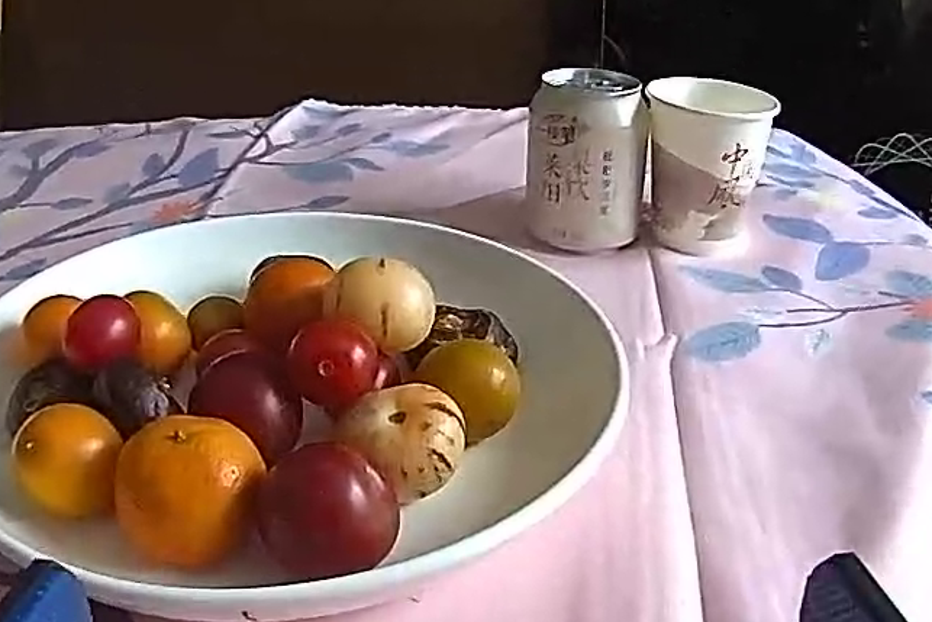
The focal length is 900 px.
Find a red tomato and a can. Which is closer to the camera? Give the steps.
Red tomato: pixel (334, 357), depth ≈ 29.6 cm
Can: pixel (583, 187), depth ≈ 45.3 cm
Compare the depths: 29.6 < 45.3
Answer: red tomato
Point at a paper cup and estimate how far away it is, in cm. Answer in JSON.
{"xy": [712, 128], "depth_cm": 42.7}
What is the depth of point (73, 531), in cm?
25.9
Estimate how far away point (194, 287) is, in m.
0.401
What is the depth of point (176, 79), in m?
1.184
